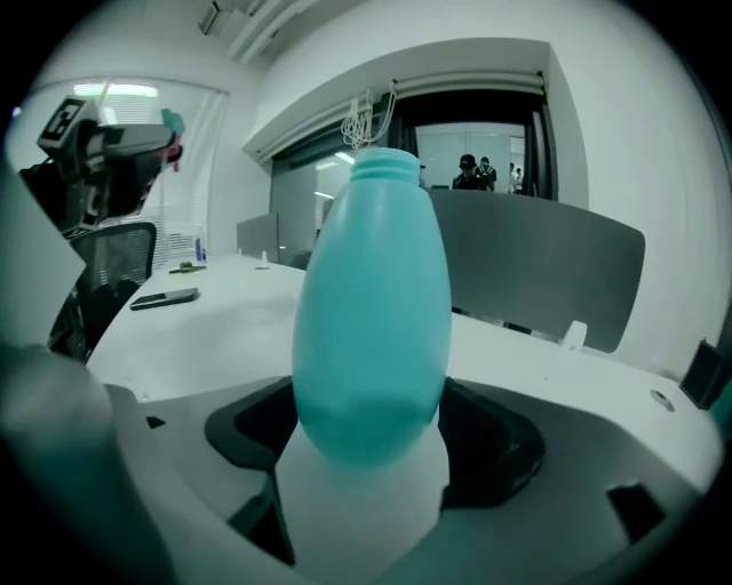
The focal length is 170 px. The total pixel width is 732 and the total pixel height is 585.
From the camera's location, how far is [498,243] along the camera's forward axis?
26.0 centimetres

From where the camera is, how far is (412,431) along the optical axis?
0.06m

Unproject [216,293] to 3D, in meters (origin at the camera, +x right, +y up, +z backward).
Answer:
(-0.374, 0.002, -0.351)

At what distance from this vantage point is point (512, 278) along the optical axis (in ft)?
0.84

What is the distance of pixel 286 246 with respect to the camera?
1.81 meters

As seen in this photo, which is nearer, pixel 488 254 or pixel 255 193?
pixel 488 254

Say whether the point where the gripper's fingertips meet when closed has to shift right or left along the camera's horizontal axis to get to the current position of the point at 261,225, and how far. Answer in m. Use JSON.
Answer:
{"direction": "left", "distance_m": 0.571}

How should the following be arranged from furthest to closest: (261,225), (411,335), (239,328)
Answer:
(261,225) > (239,328) > (411,335)

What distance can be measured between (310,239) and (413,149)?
1526 millimetres

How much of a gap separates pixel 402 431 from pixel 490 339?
0.889 feet

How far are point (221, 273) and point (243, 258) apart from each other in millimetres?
470

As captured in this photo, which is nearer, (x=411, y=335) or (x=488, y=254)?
(x=411, y=335)

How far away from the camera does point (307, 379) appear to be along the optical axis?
0.204 ft

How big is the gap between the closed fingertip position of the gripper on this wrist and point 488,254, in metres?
0.31

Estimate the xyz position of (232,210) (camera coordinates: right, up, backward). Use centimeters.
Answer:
(-123.5, 76.5, -126.5)

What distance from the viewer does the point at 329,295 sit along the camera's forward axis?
0.188 ft

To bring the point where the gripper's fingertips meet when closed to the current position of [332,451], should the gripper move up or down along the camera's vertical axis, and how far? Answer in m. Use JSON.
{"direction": "down", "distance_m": 0.023}

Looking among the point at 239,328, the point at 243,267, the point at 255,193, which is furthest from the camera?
the point at 255,193

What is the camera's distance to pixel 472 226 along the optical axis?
280 mm

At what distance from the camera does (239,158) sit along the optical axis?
44.18 inches

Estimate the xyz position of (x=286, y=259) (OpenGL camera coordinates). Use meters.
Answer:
(-0.929, 0.391, -1.868)

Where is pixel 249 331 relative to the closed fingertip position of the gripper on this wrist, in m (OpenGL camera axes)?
(-0.166, -0.003, -0.117)

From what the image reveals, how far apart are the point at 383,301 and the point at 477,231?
0.32 metres

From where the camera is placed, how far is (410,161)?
6.1 cm

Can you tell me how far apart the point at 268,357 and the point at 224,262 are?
948 mm

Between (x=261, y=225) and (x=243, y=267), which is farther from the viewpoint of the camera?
(x=261, y=225)

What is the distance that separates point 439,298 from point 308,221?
2160mm
